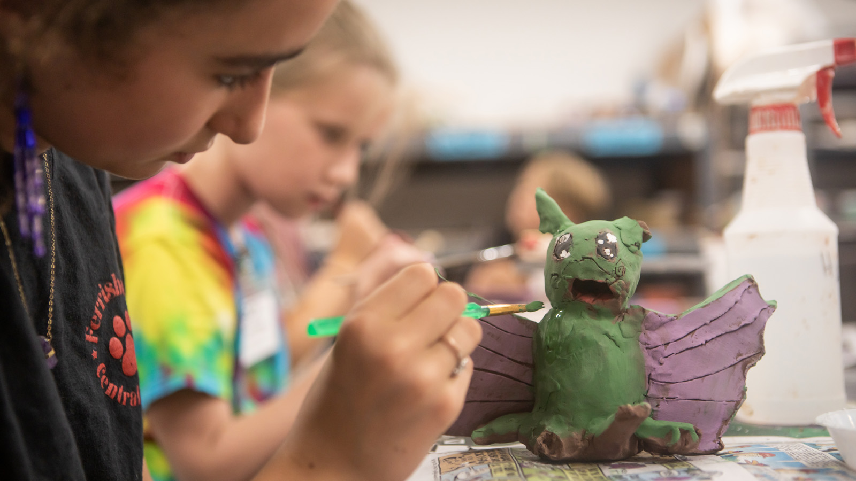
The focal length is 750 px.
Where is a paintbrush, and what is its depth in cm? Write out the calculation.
Pixel: (467, 312)
Endpoints: (306, 330), (543, 304)
Size in pixels = sqrt((543 - 306)^2 + (330 - 304)^2) = 238 px
Real size: about 12.6 cm
Distance from the camera = focal length * real size / size in pixels = 750 * 12.6 / 238 = 39.7 cm
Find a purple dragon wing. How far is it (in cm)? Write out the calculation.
Pixel: (704, 358)
Endpoints: (675, 419), (744, 276)
Size in pixels = sqrt((744 - 675)^2 + (419 - 276)^2) = 159 px
Real size: about 8.9 cm
Distance from the camera = focal length * real size / size in pixels = 750 * 8.9 / 159 = 42.0 cm
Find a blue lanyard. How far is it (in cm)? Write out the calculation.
Pixel: (239, 311)
Endpoints: (222, 225), (239, 412)
Size in pixels = sqrt((239 - 222)^2 + (412 - 225)^2) = 188 px
Real size: about 20.2 cm
Distance from the camera = focal length * real size / size in pixels = 750 * 20.2 / 188 = 80.6 cm
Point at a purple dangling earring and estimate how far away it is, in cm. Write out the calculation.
Pixel: (28, 173)
Endpoints: (20, 82), (37, 255)
Size in pixels = sqrt((37 - 20)^2 + (255 - 82)^2) = 174 px
Real size: about 7.9 cm
Distance from the camera = focal length * real size / size in pixels = 750 * 7.9 / 174 = 34.1 cm
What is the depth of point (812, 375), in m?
0.465
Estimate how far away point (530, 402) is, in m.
0.436
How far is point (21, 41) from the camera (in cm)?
32.9
